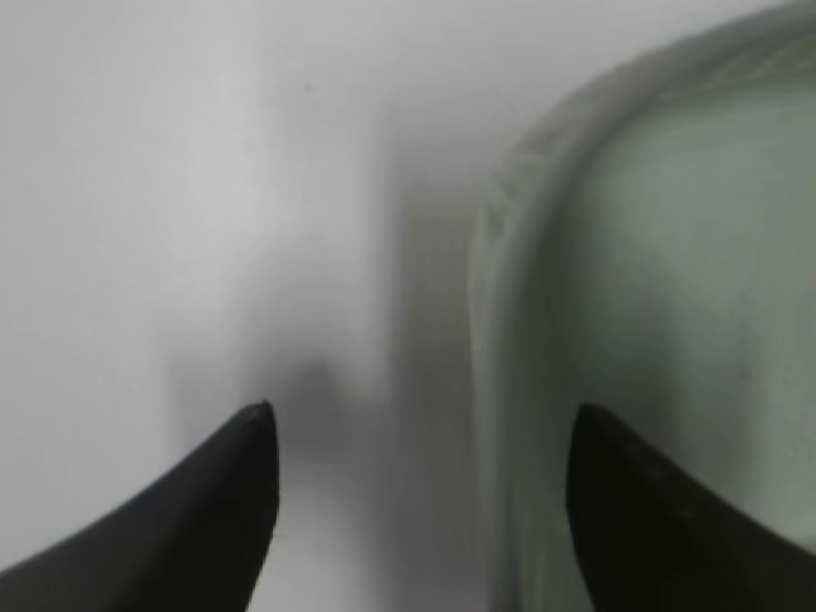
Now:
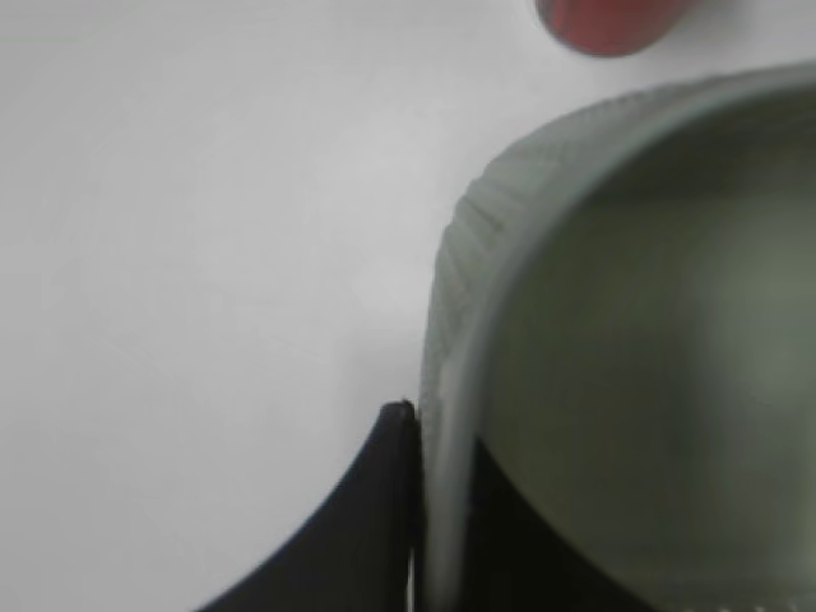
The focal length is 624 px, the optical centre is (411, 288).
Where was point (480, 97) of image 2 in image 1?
out of view
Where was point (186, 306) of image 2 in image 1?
out of view
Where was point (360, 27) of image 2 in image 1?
out of view
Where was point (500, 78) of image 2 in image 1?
out of view
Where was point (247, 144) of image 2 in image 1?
out of view
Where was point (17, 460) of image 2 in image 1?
out of view
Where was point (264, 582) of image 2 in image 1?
on the gripper
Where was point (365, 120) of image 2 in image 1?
out of view
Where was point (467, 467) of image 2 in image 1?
on the gripper
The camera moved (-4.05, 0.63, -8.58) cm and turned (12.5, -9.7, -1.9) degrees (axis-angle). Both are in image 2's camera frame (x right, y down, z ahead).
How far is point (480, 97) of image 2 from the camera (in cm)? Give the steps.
In image 1: out of view, so can't triangulate
Estimated depth ≈ 23.3 cm
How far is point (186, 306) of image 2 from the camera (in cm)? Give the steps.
In image 1: out of view, so can't triangulate
Estimated depth ≈ 25.2 cm
